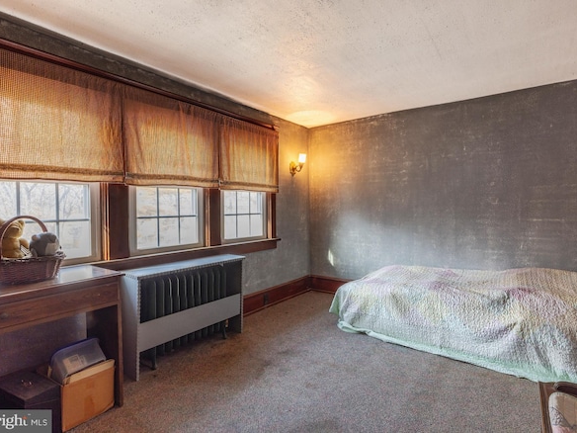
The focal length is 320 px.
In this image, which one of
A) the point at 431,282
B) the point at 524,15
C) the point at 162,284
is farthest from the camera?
the point at 431,282

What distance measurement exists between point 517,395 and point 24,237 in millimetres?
3593

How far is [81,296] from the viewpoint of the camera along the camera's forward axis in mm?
1974

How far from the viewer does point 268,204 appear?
4310mm

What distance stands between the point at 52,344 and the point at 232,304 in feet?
4.69

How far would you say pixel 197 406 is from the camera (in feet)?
6.98

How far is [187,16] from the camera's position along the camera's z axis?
2.10 metres

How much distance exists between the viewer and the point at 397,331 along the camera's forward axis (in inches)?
120

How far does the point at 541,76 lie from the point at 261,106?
9.66 feet

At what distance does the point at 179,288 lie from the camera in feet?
9.15

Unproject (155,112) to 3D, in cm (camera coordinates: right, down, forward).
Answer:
(-117, -92, 289)

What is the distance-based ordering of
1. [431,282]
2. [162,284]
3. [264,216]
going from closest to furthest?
[162,284], [431,282], [264,216]

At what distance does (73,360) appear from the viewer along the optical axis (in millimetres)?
2050

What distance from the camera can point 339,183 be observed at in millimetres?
4738

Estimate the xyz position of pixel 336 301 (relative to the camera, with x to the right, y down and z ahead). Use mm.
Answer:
(528, 926, 3527)

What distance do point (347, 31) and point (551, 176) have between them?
2701 millimetres

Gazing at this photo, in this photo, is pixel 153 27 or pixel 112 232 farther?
pixel 112 232

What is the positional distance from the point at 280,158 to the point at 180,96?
66.4 inches

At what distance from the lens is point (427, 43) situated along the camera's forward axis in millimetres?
2446

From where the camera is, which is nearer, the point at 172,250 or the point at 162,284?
the point at 162,284

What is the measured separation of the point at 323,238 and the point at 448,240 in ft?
5.72

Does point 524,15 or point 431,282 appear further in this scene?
point 431,282

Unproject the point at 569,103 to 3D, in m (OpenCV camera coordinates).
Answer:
(2.85, -1.15, 3.19)
